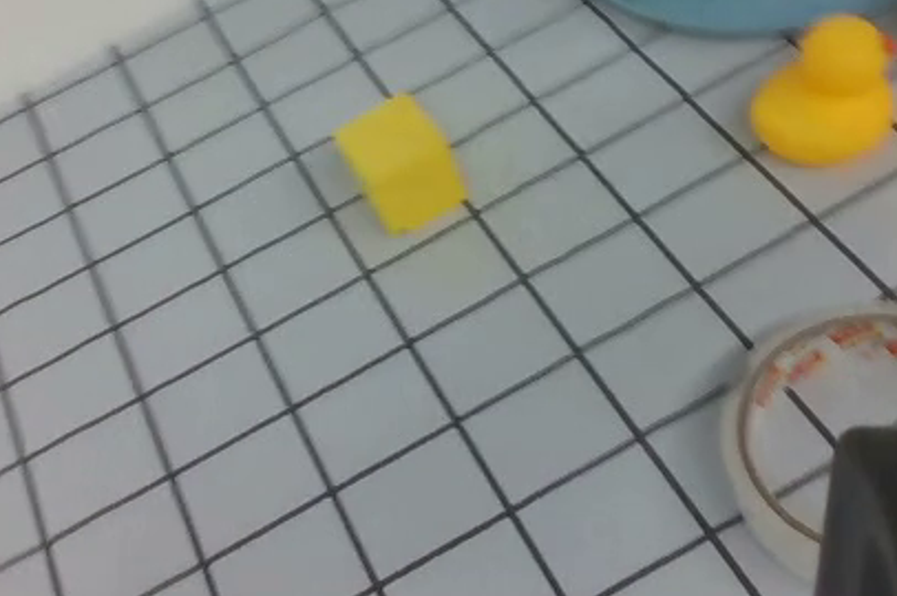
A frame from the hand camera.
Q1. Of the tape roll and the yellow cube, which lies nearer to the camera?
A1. The tape roll.

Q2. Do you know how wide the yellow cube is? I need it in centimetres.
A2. 3.6 centimeters.

